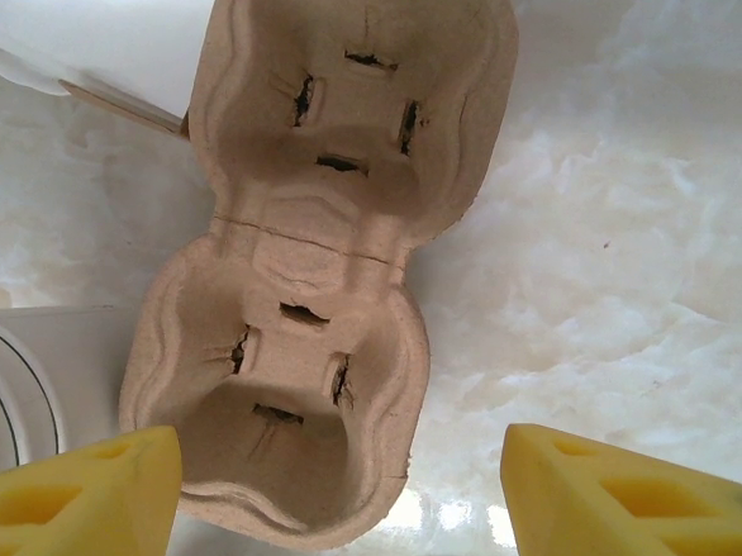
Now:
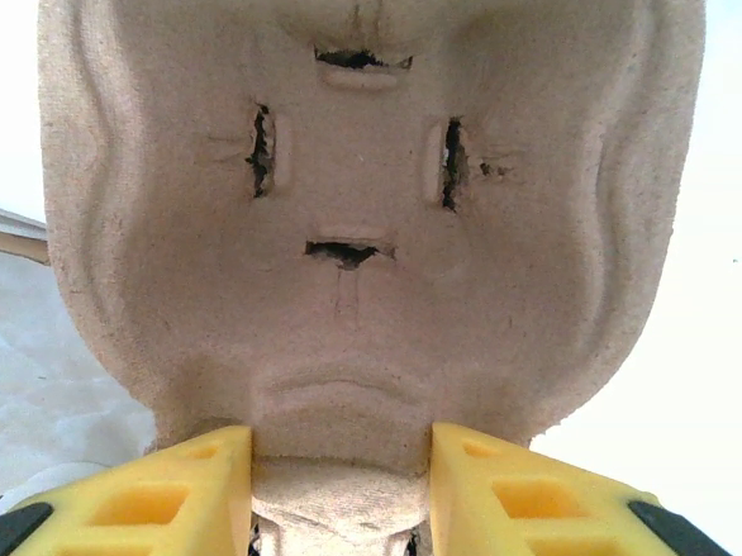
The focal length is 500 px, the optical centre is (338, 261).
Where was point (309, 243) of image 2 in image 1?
[319, 158]
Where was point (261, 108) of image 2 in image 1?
[309, 76]
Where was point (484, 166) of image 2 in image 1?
[421, 122]
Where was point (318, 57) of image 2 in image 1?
[346, 55]
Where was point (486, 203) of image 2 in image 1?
[419, 139]
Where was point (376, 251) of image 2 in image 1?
[357, 168]
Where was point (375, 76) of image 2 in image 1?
[374, 69]
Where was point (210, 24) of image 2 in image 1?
[292, 20]
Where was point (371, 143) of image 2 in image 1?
[366, 105]
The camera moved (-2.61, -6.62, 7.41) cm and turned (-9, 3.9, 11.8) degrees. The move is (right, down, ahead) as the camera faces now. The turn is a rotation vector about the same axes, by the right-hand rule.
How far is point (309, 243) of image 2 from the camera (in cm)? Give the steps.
In image 1: (319, 158)
Lens distortion: small
Without the rotation = (319, 158) rotated by (9, -3.9, -11.8) degrees = (253, 82)
Shift in y = 82 - 243 = -161 px
Pixels from centre = 82 - 261 = -179 px
Depth = (focal length × move down - pixels from centre × move ahead) / shift = (500 × (-6.62) - (-179) × 7.41) / (-161) = (-3310 - (-1326.39)) / (-161) = -1983.61 / (-161) = 12.3 cm
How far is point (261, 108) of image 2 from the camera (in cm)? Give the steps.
In image 1: (309, 76)
Lens distortion: small
Without the rotation = (309, 76) rotated by (9, -3.9, -11.8) degrees = (222, -7)
Shift in y = -7 - 108 = -115 px
Pixels from centre = -7 - 261 = -268 px
Depth = (focal length × move down - pixels from centre × move ahead) / shift = (500 × (-6.62) - (-268) × 7.41) / (-115) = (-3310 - (-1985.88)) / (-115) = -1324.12 / (-115) = 11.5 cm
